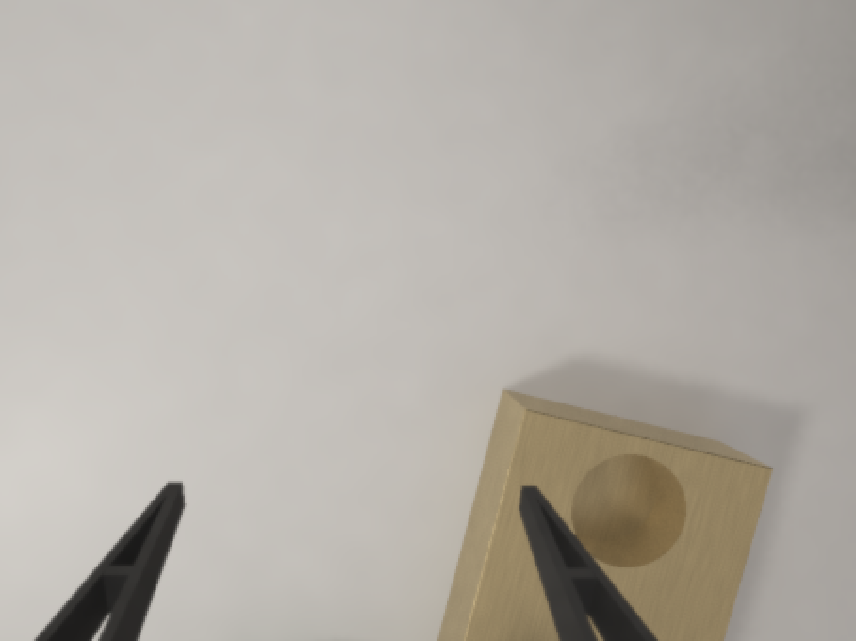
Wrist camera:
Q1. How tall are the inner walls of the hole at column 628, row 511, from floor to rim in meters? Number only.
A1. 0.024

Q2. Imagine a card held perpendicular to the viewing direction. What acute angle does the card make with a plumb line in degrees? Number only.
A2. 81

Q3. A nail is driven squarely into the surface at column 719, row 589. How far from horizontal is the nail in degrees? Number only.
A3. 90

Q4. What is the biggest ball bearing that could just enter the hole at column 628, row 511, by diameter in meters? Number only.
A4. 0.046

